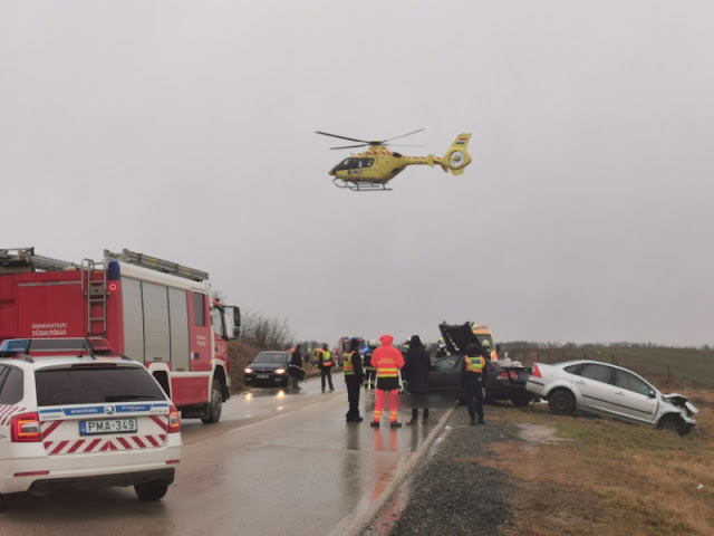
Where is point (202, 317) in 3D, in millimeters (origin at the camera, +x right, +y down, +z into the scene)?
(-3360, 1080, 16156)

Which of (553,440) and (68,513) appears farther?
(553,440)

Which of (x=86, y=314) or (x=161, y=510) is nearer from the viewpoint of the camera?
(x=161, y=510)

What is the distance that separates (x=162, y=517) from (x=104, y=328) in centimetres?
572

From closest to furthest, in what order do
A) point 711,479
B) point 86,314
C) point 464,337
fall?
point 711,479, point 86,314, point 464,337

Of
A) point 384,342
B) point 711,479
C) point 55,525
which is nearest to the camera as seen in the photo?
point 55,525

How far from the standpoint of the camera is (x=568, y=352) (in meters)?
64.4

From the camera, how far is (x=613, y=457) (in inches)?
436

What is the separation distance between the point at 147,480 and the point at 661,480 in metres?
6.09

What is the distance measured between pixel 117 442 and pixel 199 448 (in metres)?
5.02

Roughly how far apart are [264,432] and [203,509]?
673 centimetres

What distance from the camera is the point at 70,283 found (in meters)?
12.4

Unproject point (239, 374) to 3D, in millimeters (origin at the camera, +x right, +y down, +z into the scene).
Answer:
(-6412, 5804, 40469)

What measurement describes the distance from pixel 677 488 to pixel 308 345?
69.7 meters

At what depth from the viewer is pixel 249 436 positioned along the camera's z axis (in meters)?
13.6

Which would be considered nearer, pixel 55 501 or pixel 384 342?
pixel 55 501

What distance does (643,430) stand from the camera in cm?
1658

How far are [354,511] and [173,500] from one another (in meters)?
2.03

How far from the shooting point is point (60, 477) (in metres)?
6.74

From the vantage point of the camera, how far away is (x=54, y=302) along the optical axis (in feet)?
40.4

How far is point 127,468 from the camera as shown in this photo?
7.11 m

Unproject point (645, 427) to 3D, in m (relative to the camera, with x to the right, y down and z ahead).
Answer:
(6.75, 3.72, 17.39)

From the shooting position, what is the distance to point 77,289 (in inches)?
485
